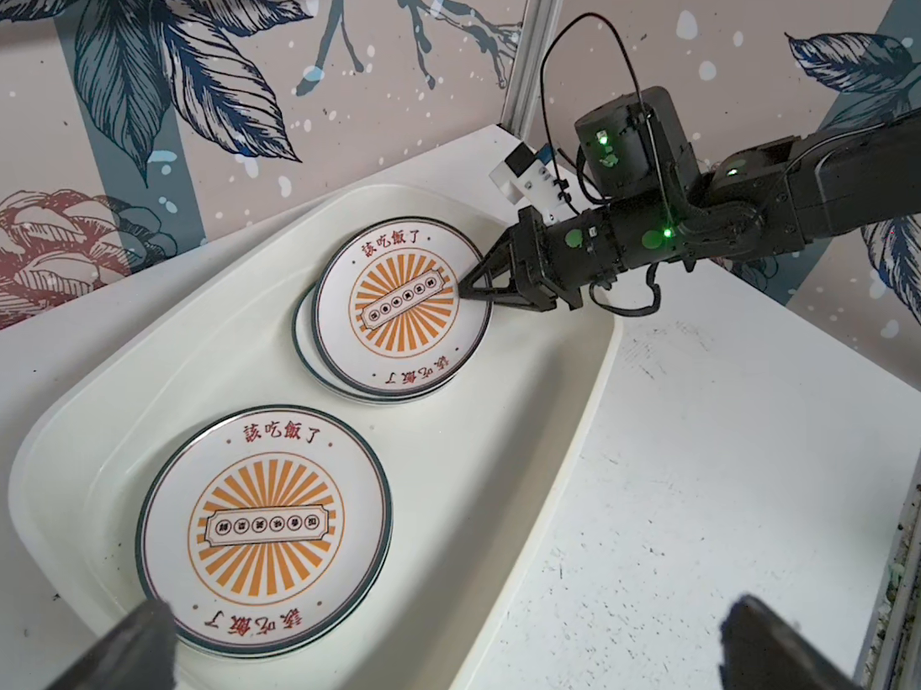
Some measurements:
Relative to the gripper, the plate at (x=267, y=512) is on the left.
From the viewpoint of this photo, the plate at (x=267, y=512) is 43 centimeters away.
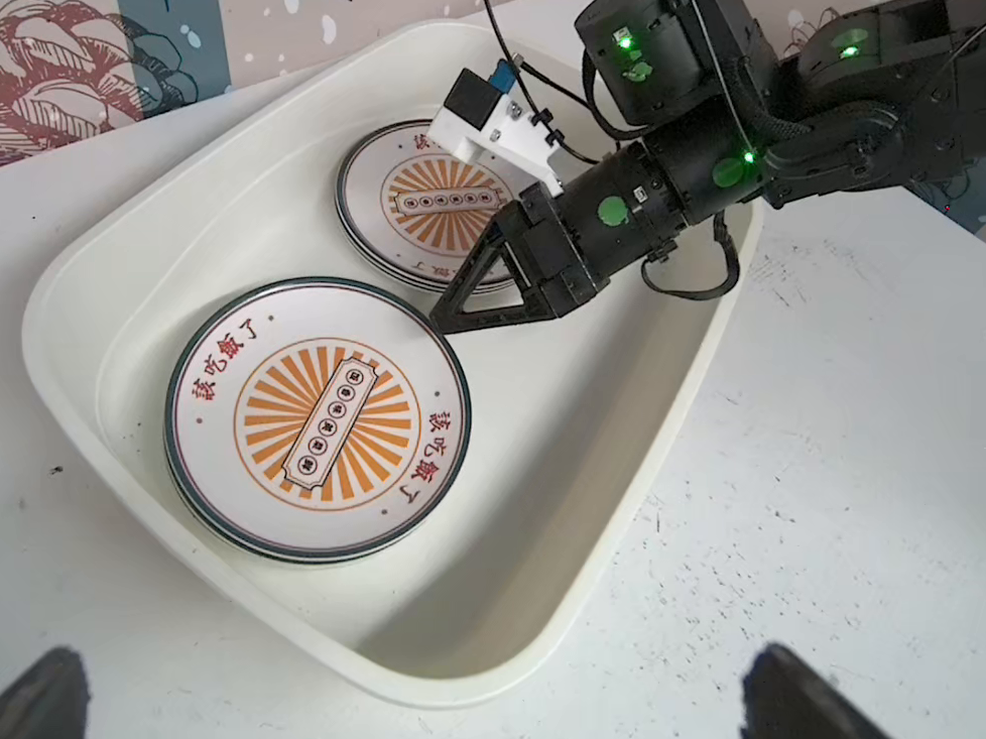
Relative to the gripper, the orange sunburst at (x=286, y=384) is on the left.
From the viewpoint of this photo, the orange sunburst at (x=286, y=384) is 43 centimeters away.
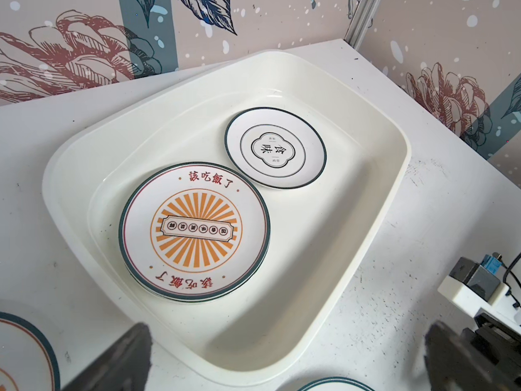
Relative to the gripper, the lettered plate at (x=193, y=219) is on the left.
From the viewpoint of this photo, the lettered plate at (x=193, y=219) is 37 centimeters away.
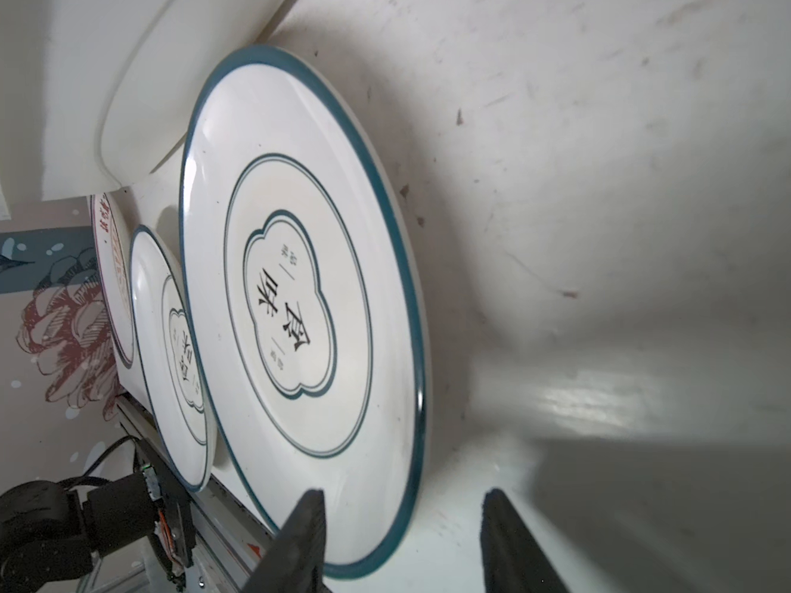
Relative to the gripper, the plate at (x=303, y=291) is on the left.
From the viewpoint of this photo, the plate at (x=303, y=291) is 15 centimeters away.
